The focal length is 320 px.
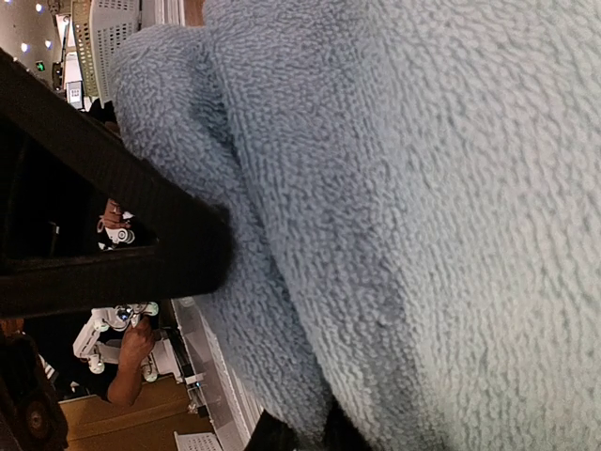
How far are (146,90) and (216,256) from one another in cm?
4.3

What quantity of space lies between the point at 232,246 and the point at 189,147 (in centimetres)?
2.4

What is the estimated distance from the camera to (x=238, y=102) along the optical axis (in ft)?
0.21

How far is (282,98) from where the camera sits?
0.06m

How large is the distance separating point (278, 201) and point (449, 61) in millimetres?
40

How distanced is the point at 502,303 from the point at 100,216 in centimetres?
13.1

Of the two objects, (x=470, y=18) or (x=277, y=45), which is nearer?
(x=470, y=18)

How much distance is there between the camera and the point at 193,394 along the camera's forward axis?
672 mm

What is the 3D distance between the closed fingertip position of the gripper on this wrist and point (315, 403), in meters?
0.03

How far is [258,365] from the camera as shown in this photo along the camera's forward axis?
6.6 centimetres

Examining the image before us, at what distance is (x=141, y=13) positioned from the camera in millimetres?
502

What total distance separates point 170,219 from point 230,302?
0.02 m

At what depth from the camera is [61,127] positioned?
5.0 cm

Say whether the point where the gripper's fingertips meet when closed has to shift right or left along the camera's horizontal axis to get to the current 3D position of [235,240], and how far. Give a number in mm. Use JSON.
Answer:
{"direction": "left", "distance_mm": 17}

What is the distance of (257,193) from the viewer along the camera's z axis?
0.07 metres

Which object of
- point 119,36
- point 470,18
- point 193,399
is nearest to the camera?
point 470,18

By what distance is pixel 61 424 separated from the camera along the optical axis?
91 mm

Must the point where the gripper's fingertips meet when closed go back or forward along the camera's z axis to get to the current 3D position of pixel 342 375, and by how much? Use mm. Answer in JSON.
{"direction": "back", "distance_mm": 35}

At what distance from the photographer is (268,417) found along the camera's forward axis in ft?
0.23

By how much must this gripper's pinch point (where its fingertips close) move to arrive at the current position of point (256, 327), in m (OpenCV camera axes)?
(-0.012, -0.032, -0.026)

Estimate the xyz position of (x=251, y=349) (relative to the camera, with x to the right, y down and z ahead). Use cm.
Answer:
(-1.2, 2.8, 6.6)

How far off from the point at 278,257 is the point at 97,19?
0.69 metres

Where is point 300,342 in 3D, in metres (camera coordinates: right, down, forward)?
(-0.001, 0.025, 0.065)

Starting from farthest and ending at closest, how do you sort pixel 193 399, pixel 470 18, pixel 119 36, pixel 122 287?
pixel 193 399 > pixel 119 36 > pixel 122 287 > pixel 470 18

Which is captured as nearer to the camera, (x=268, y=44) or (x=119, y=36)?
(x=268, y=44)

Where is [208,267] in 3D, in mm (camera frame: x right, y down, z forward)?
(-21, 9, 65)
